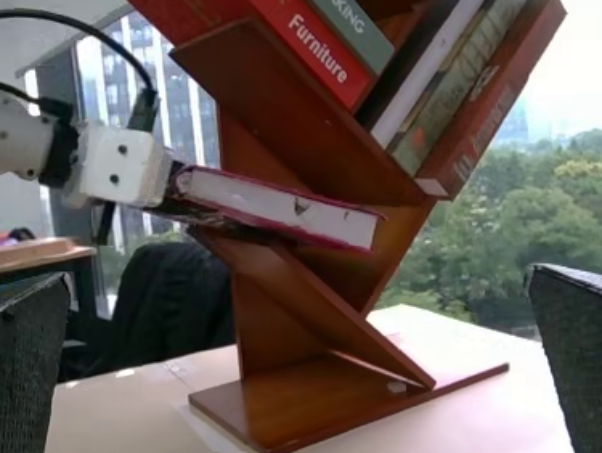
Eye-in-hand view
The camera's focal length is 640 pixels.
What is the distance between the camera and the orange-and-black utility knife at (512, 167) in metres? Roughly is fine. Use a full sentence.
I can't tell, because I don't see any orange-and-black utility knife.
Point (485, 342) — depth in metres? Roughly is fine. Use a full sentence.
Measured from the camera, point (485, 342) is 0.66m away.
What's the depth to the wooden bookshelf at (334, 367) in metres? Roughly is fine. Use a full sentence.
Looking through the camera, the wooden bookshelf at (334, 367) is about 0.65m away.
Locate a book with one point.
(280, 208)
